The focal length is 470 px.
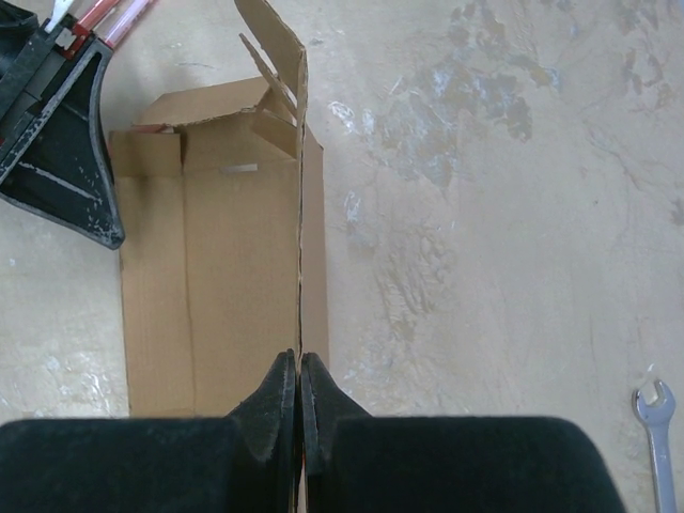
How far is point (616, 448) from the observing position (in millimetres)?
397

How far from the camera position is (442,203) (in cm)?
38.8

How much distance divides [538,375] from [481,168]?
0.177 meters

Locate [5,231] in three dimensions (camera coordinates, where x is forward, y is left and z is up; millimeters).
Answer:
(327, 252, 19)

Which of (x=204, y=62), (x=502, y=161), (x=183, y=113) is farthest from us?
(x=502, y=161)

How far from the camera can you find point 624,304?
1.343 feet

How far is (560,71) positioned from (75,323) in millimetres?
450

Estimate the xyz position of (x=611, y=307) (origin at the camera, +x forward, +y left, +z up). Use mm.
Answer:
(407, -226, -43)

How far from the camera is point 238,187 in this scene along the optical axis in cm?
33.3

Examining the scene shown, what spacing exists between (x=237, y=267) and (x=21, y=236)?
0.545ft

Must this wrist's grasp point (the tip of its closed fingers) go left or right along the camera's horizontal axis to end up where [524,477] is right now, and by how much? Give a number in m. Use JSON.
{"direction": "right", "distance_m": 0.027}

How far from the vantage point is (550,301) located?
1.305 feet

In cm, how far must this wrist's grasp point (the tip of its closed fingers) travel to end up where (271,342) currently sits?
18.7

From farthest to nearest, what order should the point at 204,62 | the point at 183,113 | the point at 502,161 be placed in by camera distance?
the point at 502,161
the point at 204,62
the point at 183,113

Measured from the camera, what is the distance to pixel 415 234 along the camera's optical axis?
0.382m

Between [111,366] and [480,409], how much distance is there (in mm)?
289

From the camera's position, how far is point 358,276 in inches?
14.60

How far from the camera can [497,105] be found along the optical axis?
40.4cm

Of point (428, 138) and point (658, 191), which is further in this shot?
point (658, 191)

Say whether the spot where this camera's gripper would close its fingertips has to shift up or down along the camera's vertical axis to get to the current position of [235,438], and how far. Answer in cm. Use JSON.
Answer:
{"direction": "up", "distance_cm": 2.3}

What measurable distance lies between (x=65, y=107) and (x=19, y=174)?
46mm

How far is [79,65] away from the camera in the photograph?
0.236m

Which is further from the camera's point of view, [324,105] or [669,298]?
[669,298]

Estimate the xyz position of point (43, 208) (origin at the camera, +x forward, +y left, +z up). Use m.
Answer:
(0.255, 0.174, 0.028)

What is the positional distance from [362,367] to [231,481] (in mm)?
339

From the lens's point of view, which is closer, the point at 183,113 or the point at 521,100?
the point at 183,113

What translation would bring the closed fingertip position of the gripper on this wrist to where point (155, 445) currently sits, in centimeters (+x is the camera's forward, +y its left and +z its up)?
(-11.3, -0.1, 2.4)
